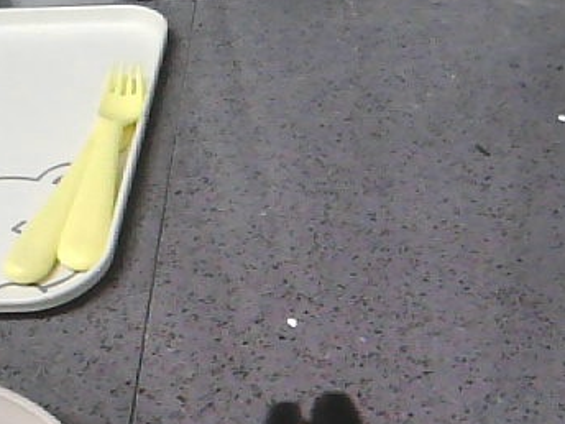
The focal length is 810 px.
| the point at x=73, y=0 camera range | 59.8 centimeters |
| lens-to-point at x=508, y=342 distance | 34.0 centimeters |
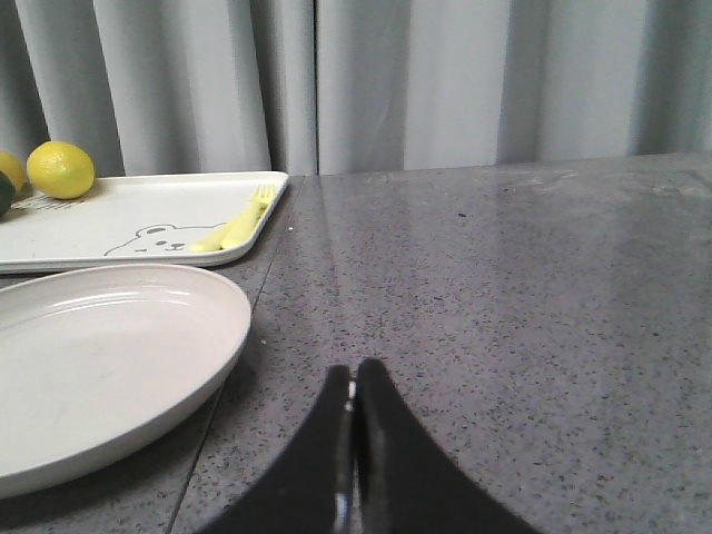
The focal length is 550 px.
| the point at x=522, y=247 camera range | 44.9 centimeters |
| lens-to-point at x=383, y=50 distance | 66.5 centimeters |
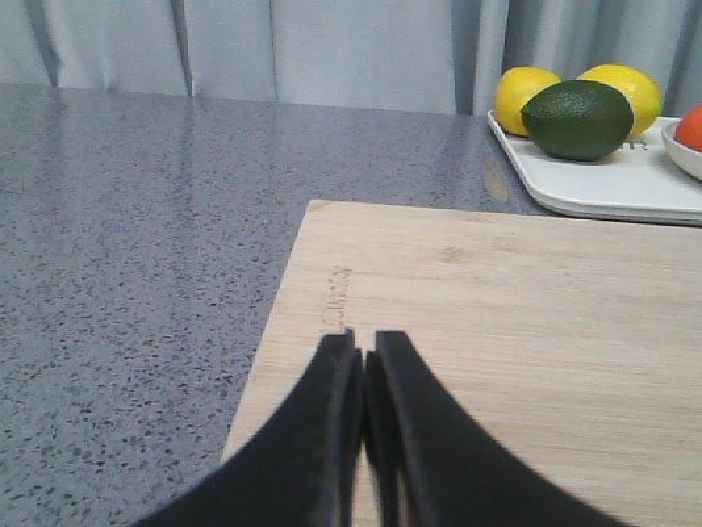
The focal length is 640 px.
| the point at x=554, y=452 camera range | 20.3 centimeters |
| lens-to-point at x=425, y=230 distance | 35.1 centimeters |
